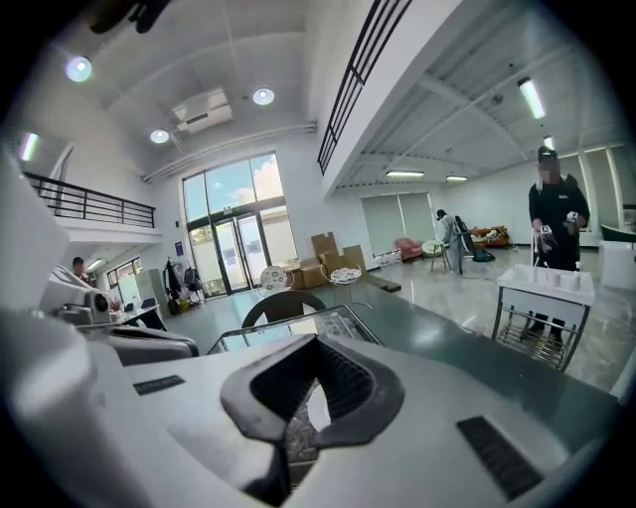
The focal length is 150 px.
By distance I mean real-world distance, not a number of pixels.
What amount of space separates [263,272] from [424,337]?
211.6 centimetres

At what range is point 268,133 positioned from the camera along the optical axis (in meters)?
3.50

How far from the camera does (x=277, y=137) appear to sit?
3.85 meters

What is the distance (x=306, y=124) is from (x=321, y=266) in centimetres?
419.9

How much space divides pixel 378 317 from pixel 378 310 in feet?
0.54

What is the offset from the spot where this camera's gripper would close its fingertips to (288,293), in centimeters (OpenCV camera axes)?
(-20.3, 19.5, 94.3)

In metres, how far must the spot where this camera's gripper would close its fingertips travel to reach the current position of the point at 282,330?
0.55

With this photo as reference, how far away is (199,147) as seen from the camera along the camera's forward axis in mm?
3069

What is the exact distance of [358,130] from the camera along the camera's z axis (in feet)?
5.62

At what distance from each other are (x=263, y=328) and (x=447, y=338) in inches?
54.45

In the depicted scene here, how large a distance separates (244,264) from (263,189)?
2370mm

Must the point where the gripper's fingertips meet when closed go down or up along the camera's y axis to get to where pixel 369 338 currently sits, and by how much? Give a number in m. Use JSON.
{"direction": "down", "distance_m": 0.198}

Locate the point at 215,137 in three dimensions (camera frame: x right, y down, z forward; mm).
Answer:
(-2935, -3465, 3098)

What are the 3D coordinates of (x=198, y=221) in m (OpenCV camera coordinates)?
(-3.683, -1.135, 3.852)

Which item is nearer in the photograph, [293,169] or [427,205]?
[293,169]

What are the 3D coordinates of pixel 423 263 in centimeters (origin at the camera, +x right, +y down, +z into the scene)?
(310.1, 14.3, 389.4)

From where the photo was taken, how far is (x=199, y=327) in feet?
7.30

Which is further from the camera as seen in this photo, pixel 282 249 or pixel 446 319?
pixel 282 249

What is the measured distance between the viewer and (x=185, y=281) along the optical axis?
3.34 metres

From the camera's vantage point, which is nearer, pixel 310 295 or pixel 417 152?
pixel 310 295

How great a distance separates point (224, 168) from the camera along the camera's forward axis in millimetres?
3909

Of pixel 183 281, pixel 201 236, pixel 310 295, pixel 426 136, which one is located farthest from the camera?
pixel 201 236

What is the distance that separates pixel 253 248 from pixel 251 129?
352.5 centimetres

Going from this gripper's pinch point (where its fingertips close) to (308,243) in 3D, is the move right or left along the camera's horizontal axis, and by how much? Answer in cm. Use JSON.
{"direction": "left", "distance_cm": 27.2}

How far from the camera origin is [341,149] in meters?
2.39

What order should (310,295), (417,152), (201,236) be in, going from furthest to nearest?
(201,236) → (417,152) → (310,295)

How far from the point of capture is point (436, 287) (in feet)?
7.73
